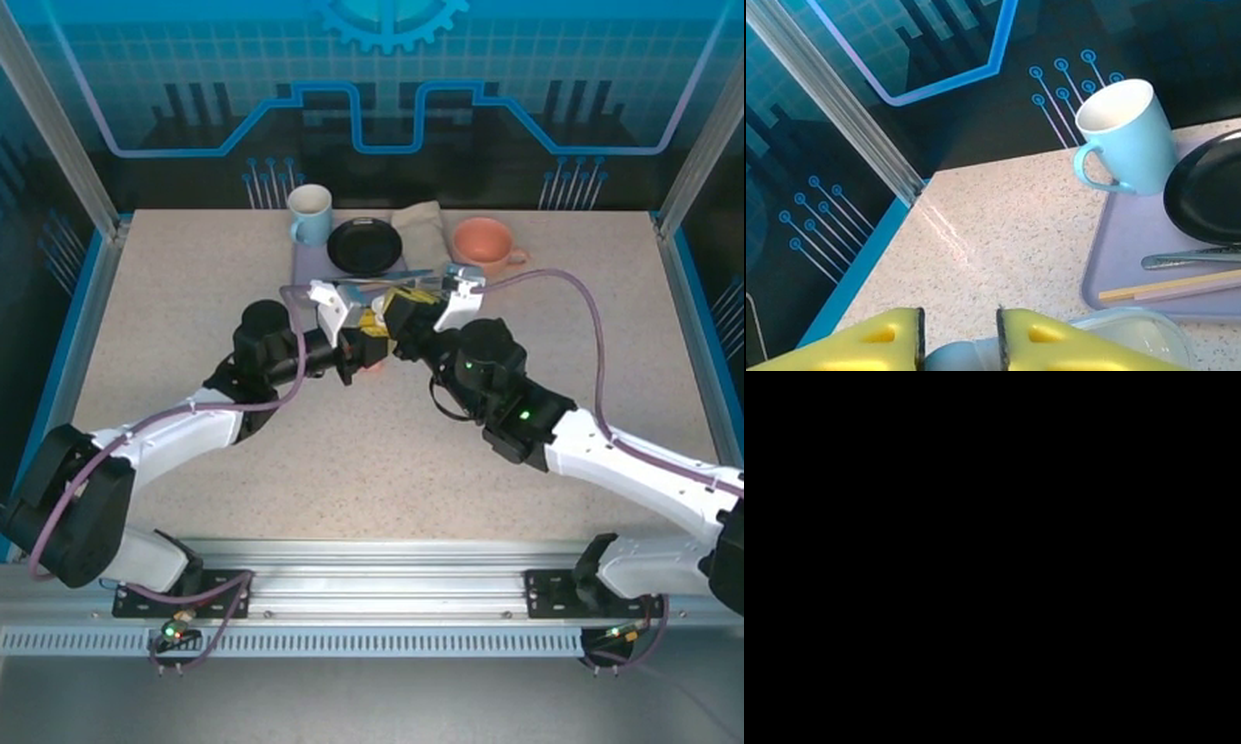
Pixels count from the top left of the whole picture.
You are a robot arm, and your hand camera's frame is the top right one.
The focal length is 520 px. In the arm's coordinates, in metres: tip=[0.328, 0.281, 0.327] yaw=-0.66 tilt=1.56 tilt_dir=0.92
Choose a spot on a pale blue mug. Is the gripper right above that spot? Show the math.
Pale blue mug: pixel (1131, 134)
Going straight down, the gripper lands at: (962, 337)
Offset right in the image ≈ 0.060 m
Offset up in the image ≈ 0.378 m
Image right, in the arm's axes = (cos(yaw), sin(yaw)) = (cos(-0.66), sin(-0.66)) = (0.790, -0.613)
Image up, in the arm's axes = (-sin(yaw), cos(yaw)) = (0.613, 0.790)
Move = offset right × image right + offset up × image up = 0.060 × (0.790, -0.613) + 0.378 × (0.613, 0.790) = (0.279, 0.262) m
Goal = tip + move = (0.328, 0.281) + (0.279, 0.262) = (0.607, 0.543) m
Distance to move = √(0.279² + 0.262²) = 0.383 m
Lined up (within 0.02 m)? 0.383 ≥ 0.02, so no
